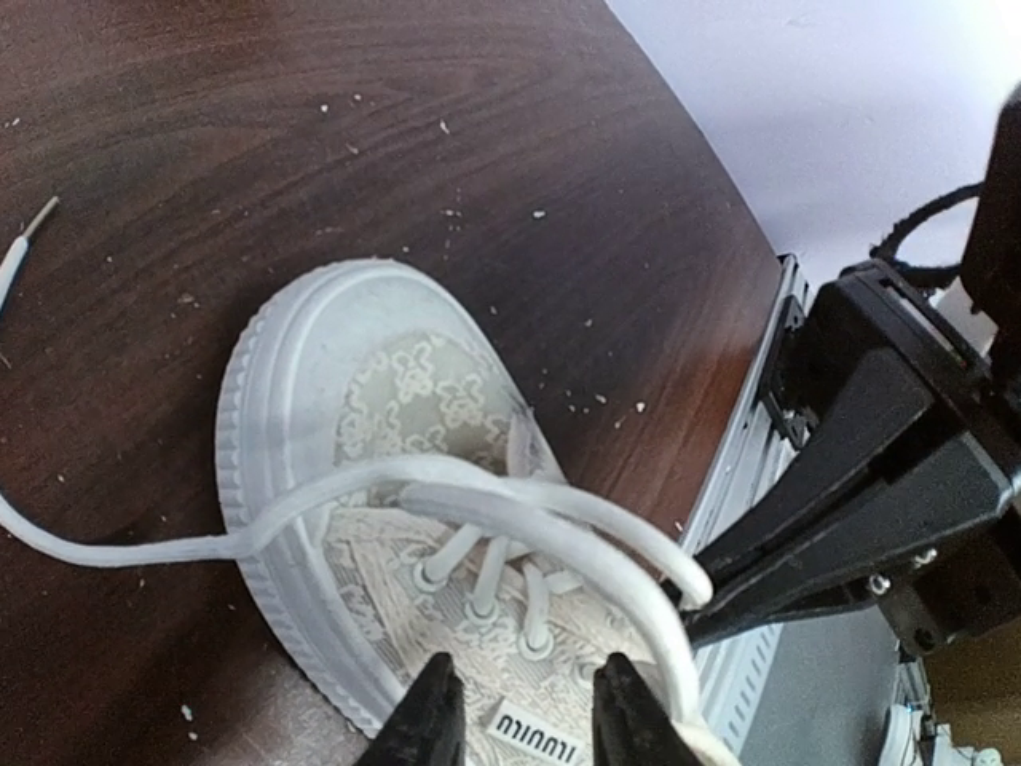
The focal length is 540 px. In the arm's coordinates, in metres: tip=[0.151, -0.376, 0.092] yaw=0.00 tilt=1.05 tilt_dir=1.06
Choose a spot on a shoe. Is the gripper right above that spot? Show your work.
Shoe: pixel (377, 374)
Where the gripper would land: (358, 651)
Error right in the picture ~ -0.023 m, after correcting for the viewing angle (in raw pixels, the point is right of the landing spot)
Error up in the picture ~ 0.070 m
Picture right, in the arm's axes = (cos(yaw), sin(yaw)) = (cos(0.00), sin(0.00)) = (1.000, 0.000)
Picture up, in the arm's axes = (-sin(yaw), cos(yaw)) = (0.000, 1.000)
Move = error right * picture right + error up * picture up = -0.023 * (1.000, 0.000) + 0.070 * (0.000, 1.000) = (-0.023, 0.070) m
New position = tip + move = (0.151, -0.376) + (-0.023, 0.070) = (0.128, -0.306) m
Distance to move = sqrt((-0.023)**2 + 0.070**2) = 0.074 m
Lined up (within 0.02 m)? 0.074 >= 0.02, so no
